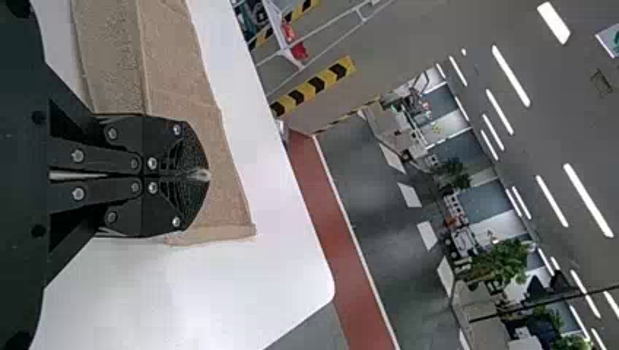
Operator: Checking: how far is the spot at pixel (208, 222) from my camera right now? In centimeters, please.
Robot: Around 37.9 centimeters.
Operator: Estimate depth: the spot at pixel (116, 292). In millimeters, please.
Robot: Around 265 millimeters.
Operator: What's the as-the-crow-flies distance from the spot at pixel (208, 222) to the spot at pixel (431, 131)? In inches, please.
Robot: Around 520.6 inches.
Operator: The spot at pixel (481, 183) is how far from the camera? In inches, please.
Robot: Around 503.7 inches.
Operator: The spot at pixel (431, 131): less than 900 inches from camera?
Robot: Yes.
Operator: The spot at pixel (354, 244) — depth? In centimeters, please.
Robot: Around 306.5 centimeters.
